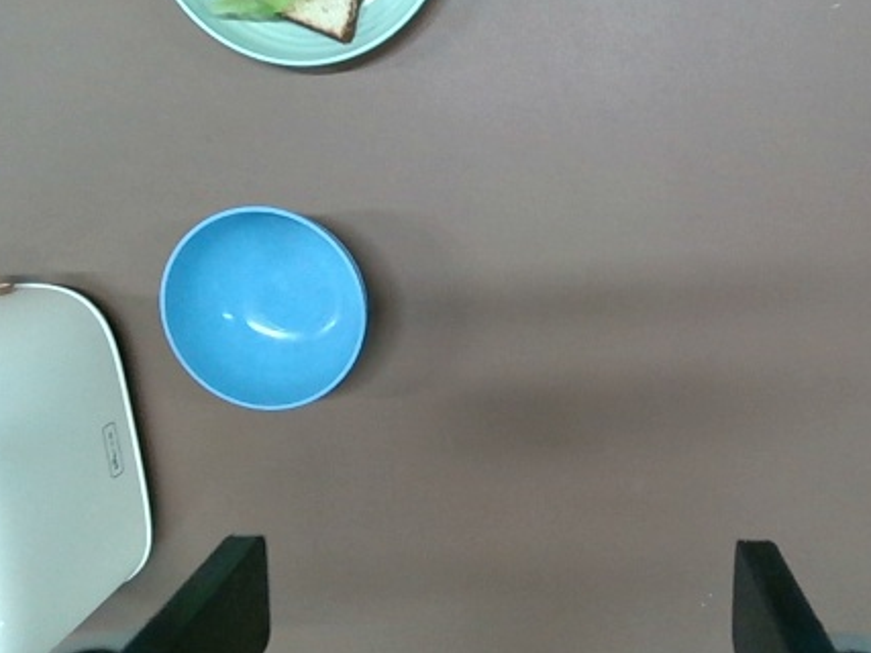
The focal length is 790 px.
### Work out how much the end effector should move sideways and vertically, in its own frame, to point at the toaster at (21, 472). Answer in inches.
left 11.7 in; down 3.4 in

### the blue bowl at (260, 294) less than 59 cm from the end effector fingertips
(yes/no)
yes

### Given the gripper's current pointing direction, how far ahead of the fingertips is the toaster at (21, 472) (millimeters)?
around 281 mm

